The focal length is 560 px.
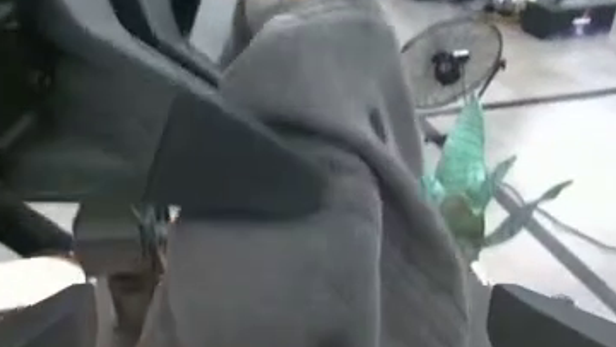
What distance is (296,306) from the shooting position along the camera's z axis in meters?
0.123

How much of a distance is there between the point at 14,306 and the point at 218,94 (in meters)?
0.621

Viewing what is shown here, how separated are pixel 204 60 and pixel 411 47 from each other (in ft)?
9.450

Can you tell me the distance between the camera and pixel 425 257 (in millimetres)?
138

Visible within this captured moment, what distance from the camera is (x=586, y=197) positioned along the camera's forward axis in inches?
94.37

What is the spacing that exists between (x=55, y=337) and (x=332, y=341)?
6.2 centimetres

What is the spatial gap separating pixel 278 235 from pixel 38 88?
2.41 inches

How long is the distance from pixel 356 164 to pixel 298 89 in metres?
0.021

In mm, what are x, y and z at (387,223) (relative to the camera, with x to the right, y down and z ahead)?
(19, 12, 136)

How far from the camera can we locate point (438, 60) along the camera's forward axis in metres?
2.816

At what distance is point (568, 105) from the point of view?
315.8 cm

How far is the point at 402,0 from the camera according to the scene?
179.63 inches

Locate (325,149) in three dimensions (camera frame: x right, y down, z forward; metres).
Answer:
(0.004, -0.005, 0.125)

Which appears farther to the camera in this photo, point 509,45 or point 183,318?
point 509,45

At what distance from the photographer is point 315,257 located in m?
0.123

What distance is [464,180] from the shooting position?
55.2 cm

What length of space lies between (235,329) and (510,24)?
4.566m

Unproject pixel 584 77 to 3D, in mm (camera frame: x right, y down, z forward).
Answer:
(1599, -551, 3475)

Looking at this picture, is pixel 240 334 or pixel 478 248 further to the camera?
pixel 478 248

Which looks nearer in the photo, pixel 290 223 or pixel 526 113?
pixel 290 223

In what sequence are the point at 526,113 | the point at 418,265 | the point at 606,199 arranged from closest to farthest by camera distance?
the point at 418,265 → the point at 606,199 → the point at 526,113

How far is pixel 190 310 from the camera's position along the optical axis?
0.412 ft

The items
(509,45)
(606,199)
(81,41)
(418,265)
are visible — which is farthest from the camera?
(509,45)
